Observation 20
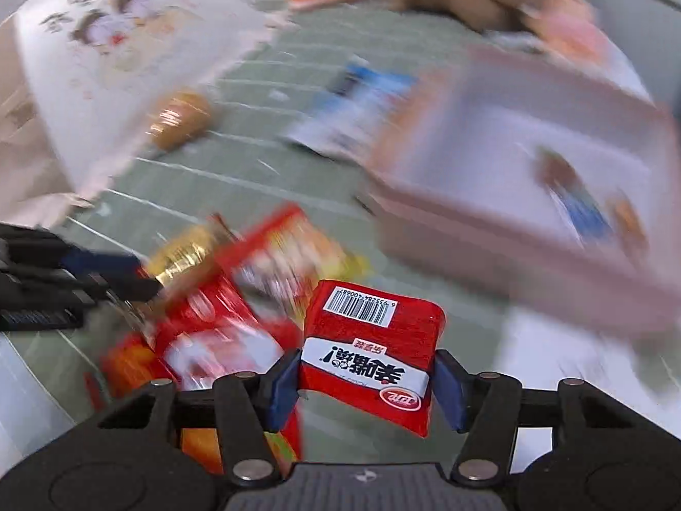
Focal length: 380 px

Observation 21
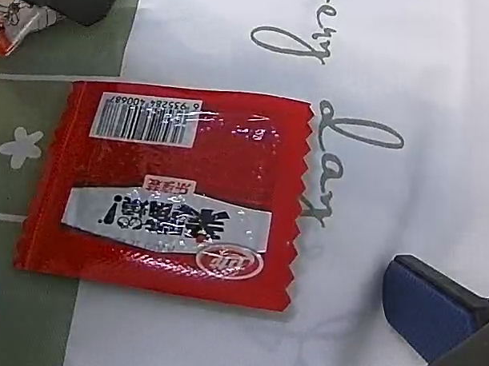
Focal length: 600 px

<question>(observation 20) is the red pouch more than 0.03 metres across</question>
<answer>Yes</answer>
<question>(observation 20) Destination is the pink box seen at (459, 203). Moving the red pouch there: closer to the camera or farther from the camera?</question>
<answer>Farther</answer>
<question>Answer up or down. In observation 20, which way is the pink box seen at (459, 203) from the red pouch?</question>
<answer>Up</answer>
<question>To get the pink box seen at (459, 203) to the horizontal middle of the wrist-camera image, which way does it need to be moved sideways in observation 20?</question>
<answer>Left</answer>
